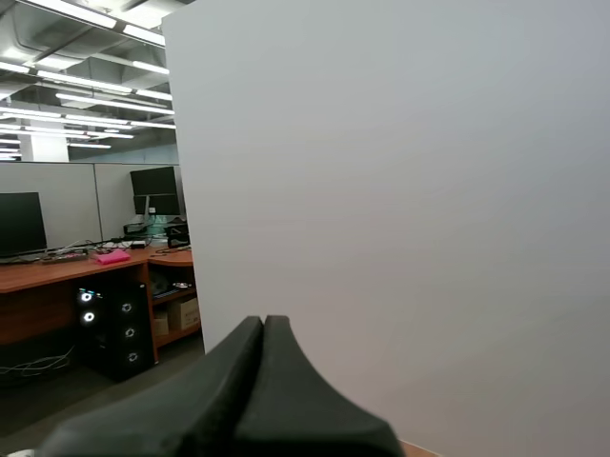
(1) How much distance separates the camera from the pale wall at pixel (401,190) in m? Return JSON.
Solution: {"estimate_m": 0.53}
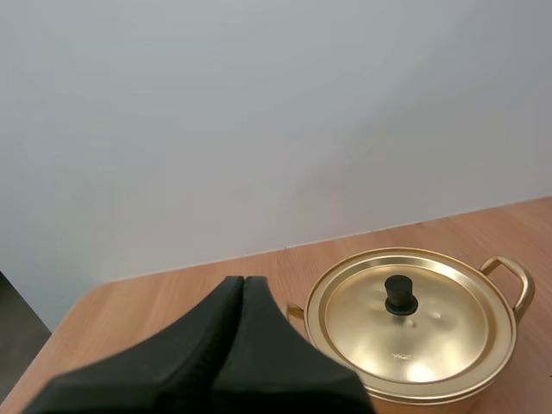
(2) How much distance separates the camera from point (454,392) in m? Return JSON.
Solution: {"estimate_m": 0.22}
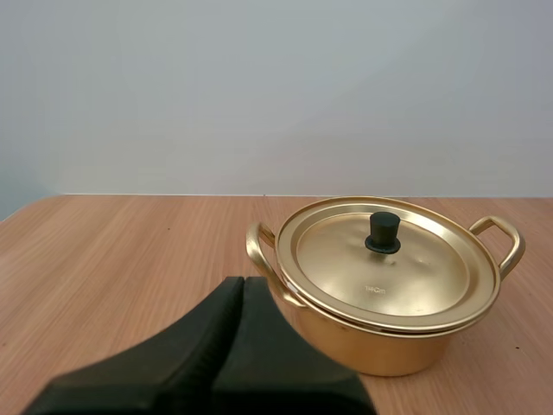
(3) How much distance separates the camera from point (391,354) in m? Return JSON.
Solution: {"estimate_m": 0.22}
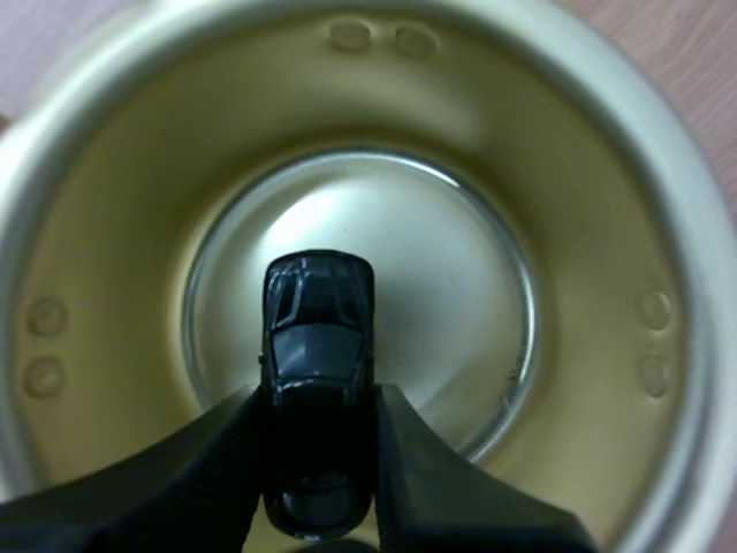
(4) How much distance separates the camera from point (51,222) in m? Return JSON.
Solution: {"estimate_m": 0.10}
